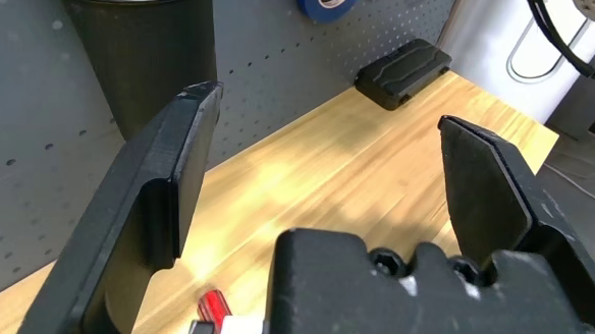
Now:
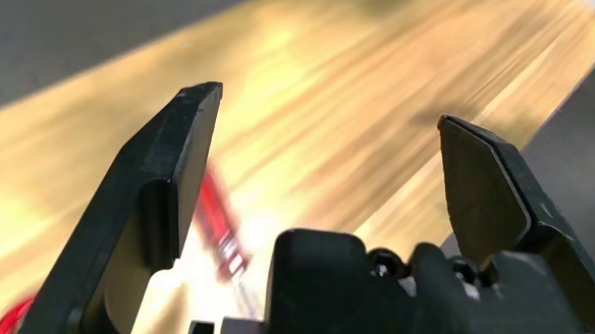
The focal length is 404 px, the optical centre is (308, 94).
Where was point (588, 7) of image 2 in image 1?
[528, 118]
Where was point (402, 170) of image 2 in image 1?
hidden
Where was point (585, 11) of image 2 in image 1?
[526, 121]
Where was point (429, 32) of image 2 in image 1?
[396, 156]
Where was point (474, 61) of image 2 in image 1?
[437, 177]
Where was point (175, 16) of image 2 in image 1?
hidden
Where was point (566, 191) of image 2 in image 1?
hidden
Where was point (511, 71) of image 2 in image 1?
hidden
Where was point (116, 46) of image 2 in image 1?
hidden
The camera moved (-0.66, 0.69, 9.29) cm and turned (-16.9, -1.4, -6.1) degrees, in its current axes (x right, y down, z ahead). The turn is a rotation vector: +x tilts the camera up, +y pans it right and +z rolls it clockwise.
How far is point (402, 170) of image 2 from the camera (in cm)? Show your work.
Match in image 1: hidden, so can't triangulate
Depth by eye ~ 35.4 cm
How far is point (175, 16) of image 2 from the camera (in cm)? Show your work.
Match in image 1: hidden, so can't triangulate
Depth by eye ~ 34.0 cm
